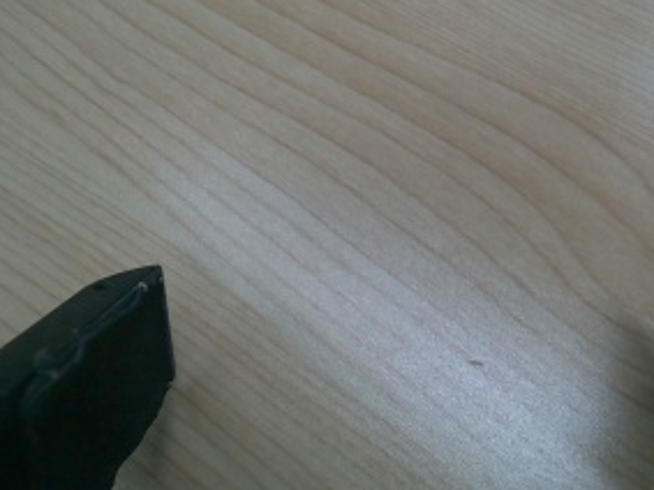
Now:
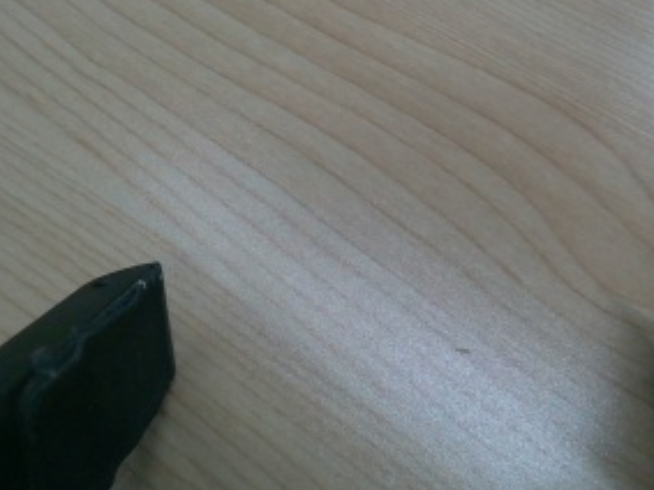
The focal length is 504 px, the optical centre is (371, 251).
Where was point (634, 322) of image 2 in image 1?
[645, 334]
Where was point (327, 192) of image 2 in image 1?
[342, 206]
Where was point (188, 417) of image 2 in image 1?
[209, 427]
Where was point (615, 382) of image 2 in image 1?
[627, 395]
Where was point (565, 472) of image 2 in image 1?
[576, 484]
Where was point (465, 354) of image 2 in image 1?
[478, 367]
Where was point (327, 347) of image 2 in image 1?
[343, 360]
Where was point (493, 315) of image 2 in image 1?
[506, 328]
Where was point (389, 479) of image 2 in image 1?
[404, 489]
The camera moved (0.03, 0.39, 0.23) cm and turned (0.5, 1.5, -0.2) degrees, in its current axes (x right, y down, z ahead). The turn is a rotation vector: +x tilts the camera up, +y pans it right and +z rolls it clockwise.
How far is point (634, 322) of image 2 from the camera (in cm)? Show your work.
In image 1: (645, 334)
Lens distortion: small
Without the rotation = (645, 334) rotated by (-0.5, -1.5, 0.2) degrees = (628, 338)
Disparity in y = 338 − 322 = 16 px
Pixels from centre = 338 − 251 = 87 px
Depth = (focal length × move down − pixels from centre × move ahead) ÷ disparity = (504 × 0.39 − 87 × 0.23) ÷ 16 = (196.56 − 20.01) ÷ 16 = 176.55 ÷ 16 = 11.0 cm
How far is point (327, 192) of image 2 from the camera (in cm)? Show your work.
In image 1: (342, 206)
Lens distortion: small
Without the rotation = (342, 206) rotated by (-0.5, -1.5, 0.2) degrees = (329, 210)
Disparity in y = 210 − 192 = 18 px
Pixels from centre = 210 − 251 = -41 px
Depth = (focal length × move down − pixels from centre × move ahead) ÷ disparity = (504 × 0.39 − (-41) × 0.23) ÷ 18 = (196.56 − (-9.43)) ÷ 18 = 205.99 ÷ 18 = 11.4 cm
